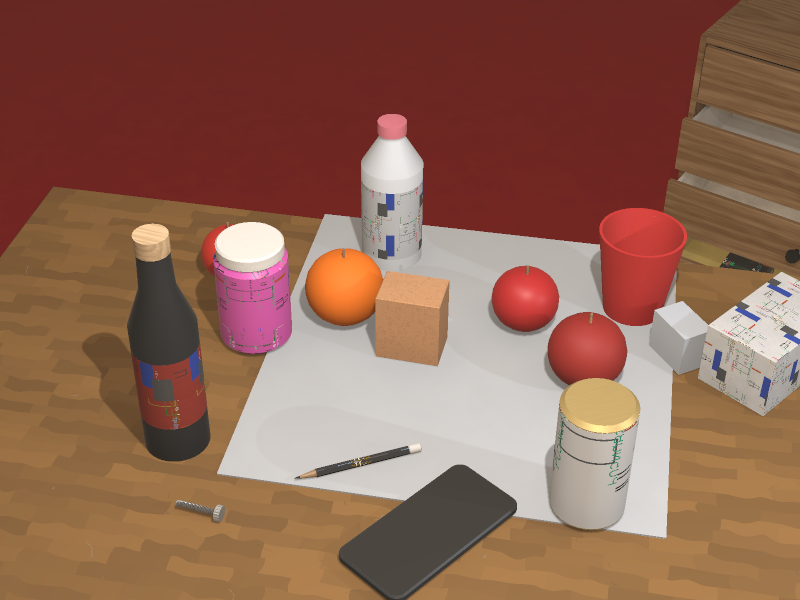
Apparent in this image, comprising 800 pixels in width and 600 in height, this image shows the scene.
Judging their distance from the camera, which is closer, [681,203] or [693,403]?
[693,403]

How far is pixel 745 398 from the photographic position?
4.106ft

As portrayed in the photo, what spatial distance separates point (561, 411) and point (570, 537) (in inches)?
4.86

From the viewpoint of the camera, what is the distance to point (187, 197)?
320.6 centimetres

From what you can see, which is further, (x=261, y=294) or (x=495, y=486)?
(x=261, y=294)

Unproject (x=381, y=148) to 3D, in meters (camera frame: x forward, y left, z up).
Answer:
(1.349, 0.019, 0.155)

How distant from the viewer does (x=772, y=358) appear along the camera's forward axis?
3.960ft

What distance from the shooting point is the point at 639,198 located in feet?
10.544

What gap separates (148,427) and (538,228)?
79.89 inches

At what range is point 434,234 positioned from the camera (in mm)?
1476

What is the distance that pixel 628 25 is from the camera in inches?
155.76

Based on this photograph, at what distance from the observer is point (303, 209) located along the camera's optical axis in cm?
316.8

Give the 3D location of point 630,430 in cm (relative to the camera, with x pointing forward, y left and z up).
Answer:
(106.4, -18.7, -10.6)

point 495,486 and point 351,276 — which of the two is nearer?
point 495,486

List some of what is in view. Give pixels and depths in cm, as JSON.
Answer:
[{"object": "phone", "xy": [427, 532], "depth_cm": 111.5}, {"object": "block", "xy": [678, 337], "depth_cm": 127.1}]

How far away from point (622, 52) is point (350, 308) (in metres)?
2.708

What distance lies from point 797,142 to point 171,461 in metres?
1.846

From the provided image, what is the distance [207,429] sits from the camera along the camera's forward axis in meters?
1.203
